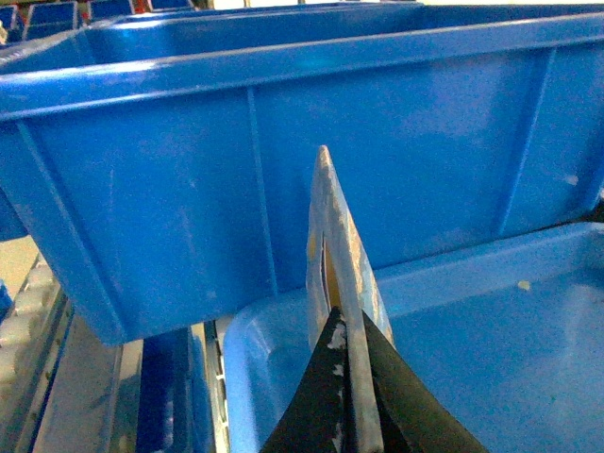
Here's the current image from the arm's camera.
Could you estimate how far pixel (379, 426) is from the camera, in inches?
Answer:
~2.6 in.
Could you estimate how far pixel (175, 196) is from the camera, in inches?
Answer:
~8.1 in.
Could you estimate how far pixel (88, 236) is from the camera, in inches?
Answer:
~7.9 in.
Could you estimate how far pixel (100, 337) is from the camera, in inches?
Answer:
~9.4 in.
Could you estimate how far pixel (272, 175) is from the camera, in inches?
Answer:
~8.5 in.
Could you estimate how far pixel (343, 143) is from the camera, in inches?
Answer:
~8.7 in.
